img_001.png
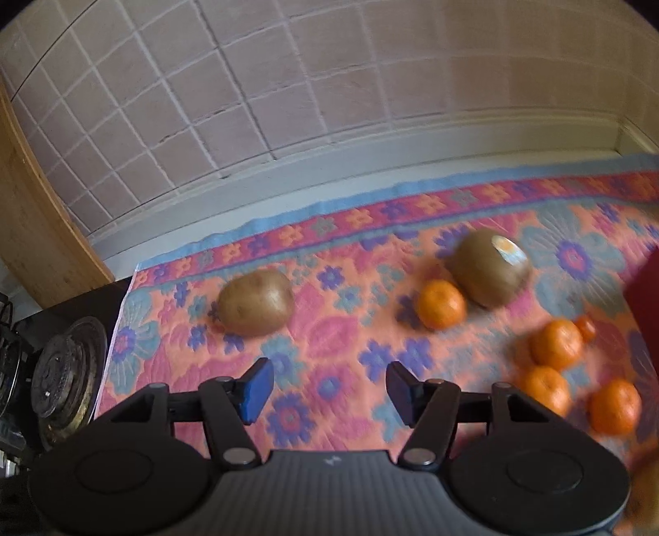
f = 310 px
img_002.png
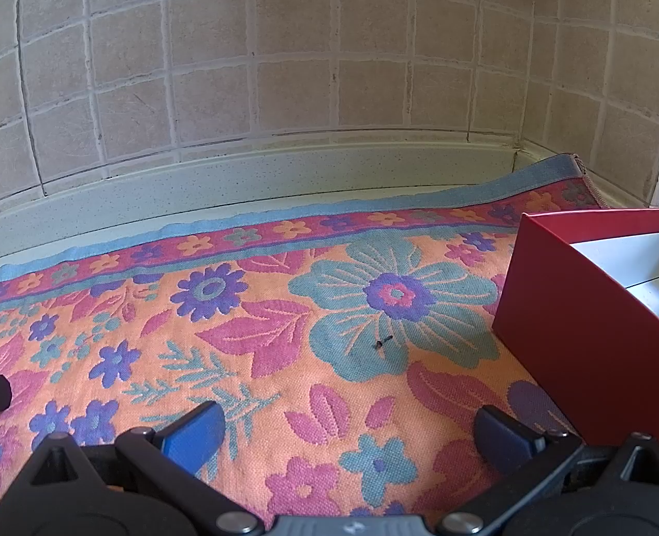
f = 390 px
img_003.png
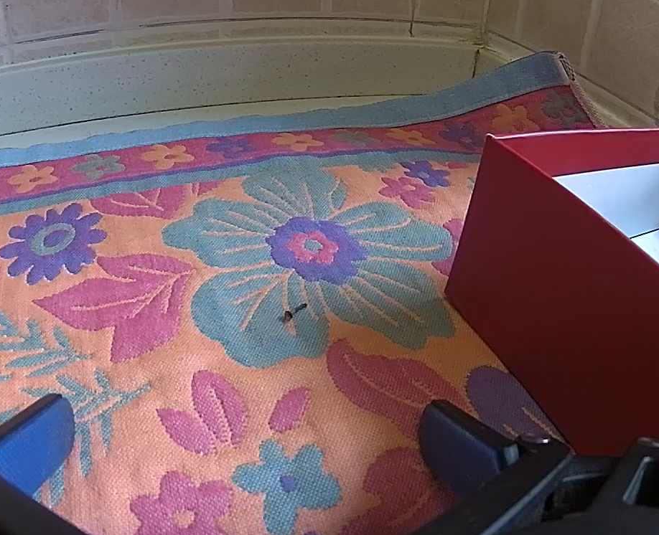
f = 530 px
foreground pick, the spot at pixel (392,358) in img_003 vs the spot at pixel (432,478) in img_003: The spot at pixel (432,478) in img_003
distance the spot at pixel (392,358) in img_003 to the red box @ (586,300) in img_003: 70 millimetres
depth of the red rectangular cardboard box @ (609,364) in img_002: 117 millimetres
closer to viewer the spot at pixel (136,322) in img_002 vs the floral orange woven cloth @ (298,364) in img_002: The floral orange woven cloth @ (298,364) in img_002
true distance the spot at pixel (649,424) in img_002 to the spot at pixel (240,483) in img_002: 156 millimetres
